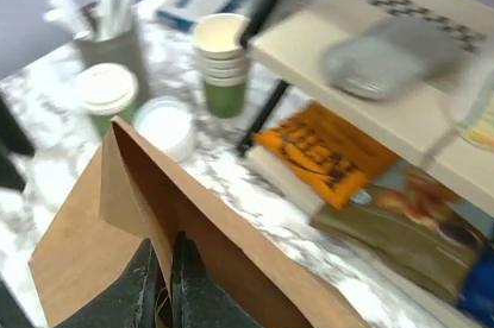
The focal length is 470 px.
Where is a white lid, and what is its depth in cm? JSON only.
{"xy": [106, 86], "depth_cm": 67.8}
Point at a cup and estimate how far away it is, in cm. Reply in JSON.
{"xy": [122, 50], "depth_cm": 70.3}
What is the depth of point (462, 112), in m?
0.422
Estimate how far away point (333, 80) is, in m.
0.476
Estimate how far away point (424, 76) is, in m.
0.473
